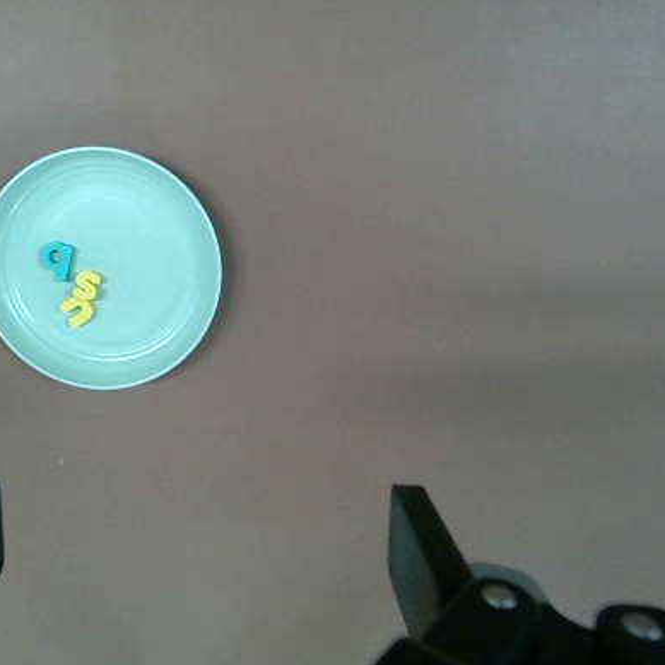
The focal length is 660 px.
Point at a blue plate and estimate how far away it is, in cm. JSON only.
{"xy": [132, 221], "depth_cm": 54.4}
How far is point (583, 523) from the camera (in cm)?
58.5
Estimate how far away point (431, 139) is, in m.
0.532
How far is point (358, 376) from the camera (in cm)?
56.7
